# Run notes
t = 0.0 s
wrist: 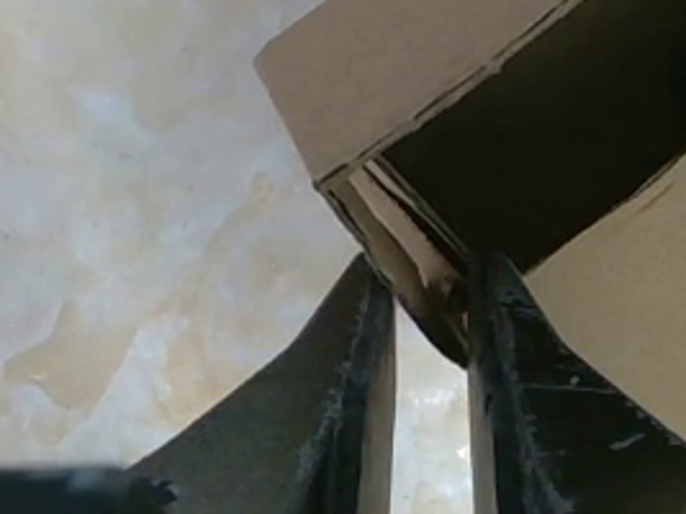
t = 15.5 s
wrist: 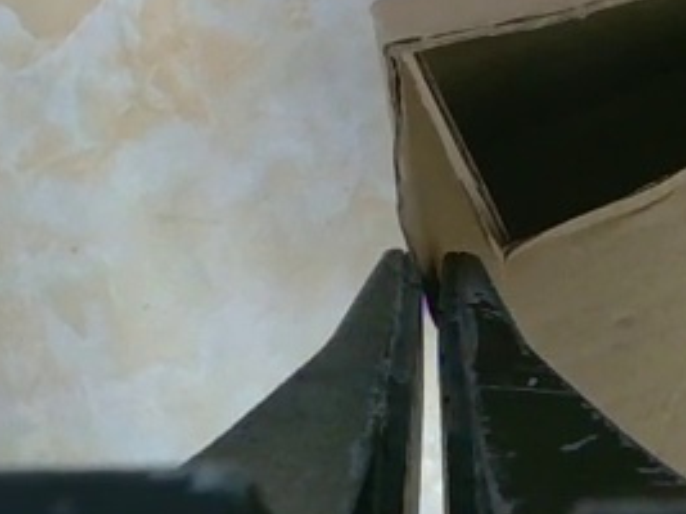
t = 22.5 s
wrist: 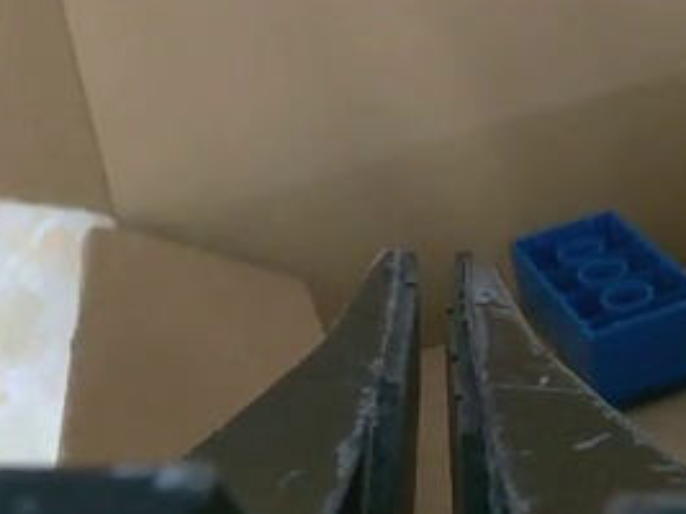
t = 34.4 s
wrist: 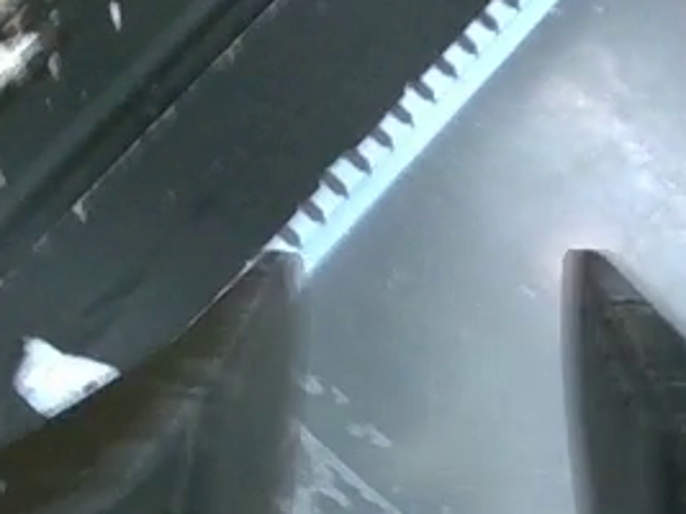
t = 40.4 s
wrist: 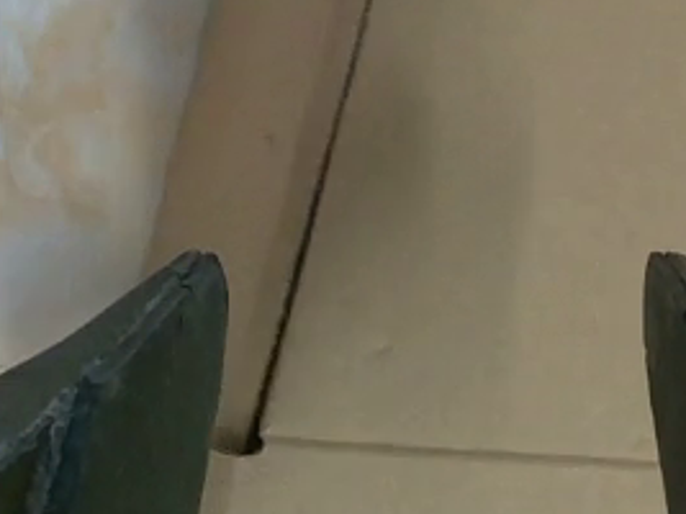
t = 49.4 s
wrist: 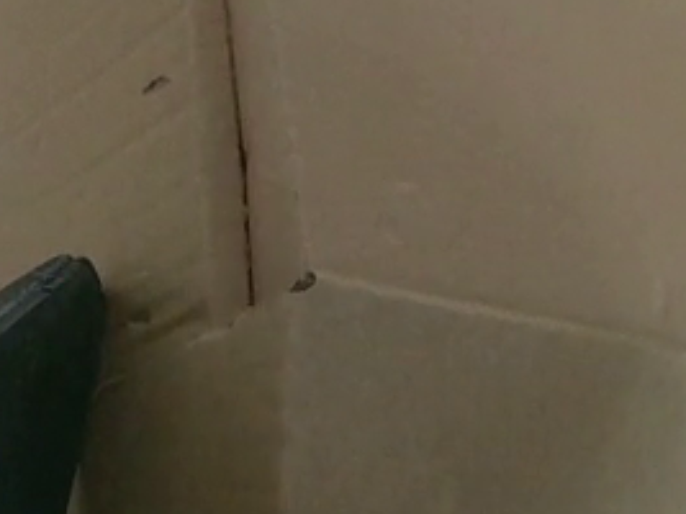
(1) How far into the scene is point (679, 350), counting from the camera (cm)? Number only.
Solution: 15.9
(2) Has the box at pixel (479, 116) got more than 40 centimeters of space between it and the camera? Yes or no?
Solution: no
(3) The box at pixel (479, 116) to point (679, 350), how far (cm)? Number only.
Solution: 4.5
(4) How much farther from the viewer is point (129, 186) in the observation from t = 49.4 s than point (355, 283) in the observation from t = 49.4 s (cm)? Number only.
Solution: 2.4
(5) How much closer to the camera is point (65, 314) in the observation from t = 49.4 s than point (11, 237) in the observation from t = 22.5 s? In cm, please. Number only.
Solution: 18.3
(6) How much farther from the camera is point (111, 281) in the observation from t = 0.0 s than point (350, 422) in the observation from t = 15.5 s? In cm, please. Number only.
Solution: 26.3
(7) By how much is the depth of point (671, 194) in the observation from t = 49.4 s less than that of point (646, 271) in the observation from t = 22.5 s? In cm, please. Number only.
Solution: 9.2
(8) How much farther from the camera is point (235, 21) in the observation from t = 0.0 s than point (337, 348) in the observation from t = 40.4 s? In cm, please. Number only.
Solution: 17.3
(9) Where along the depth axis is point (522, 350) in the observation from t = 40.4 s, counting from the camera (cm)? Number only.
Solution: 18.9
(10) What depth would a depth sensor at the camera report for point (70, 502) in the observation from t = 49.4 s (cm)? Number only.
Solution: 14.4
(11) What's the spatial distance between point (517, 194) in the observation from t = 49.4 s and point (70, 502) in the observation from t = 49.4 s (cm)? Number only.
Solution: 7.0
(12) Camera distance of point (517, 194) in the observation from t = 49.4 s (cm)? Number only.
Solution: 15.4
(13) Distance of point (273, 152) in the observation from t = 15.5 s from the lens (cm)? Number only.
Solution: 35.6
